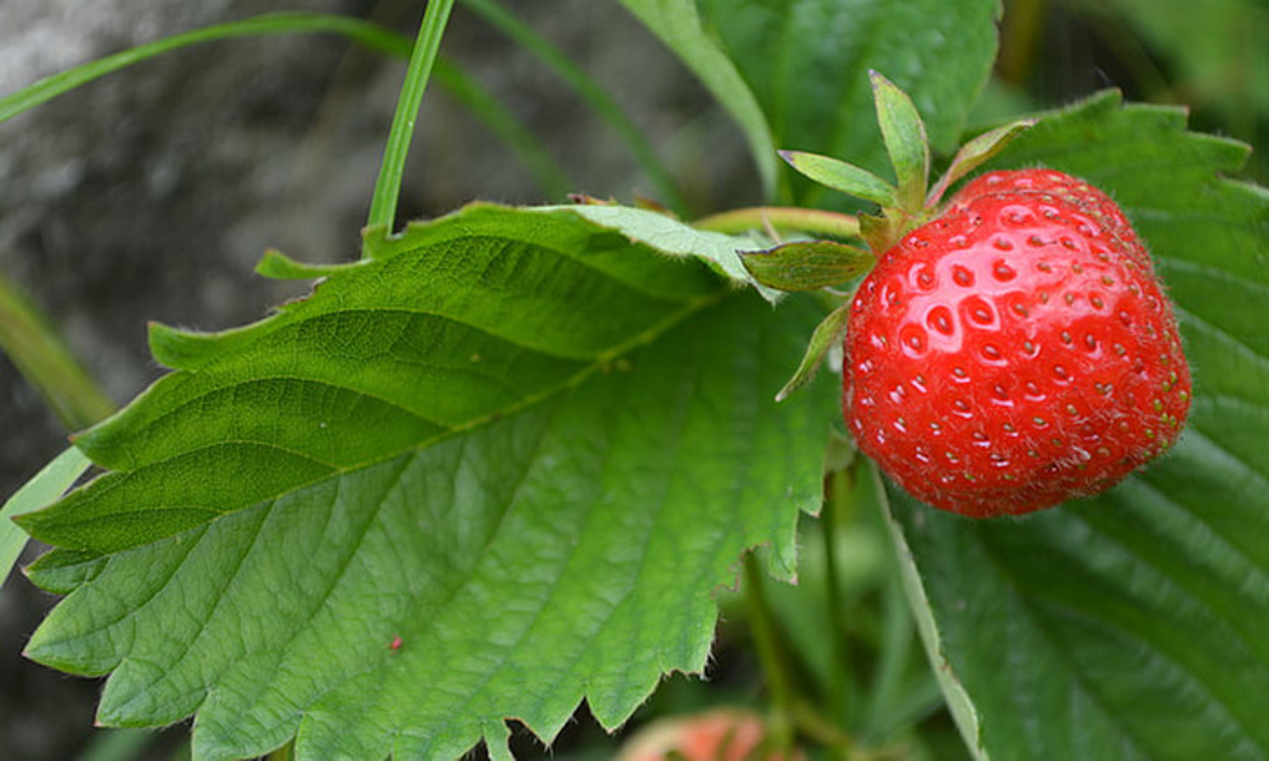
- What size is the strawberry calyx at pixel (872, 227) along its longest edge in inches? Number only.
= 1.0
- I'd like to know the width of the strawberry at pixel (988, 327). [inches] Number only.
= 1.0
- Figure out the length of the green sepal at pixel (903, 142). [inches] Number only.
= 0.4
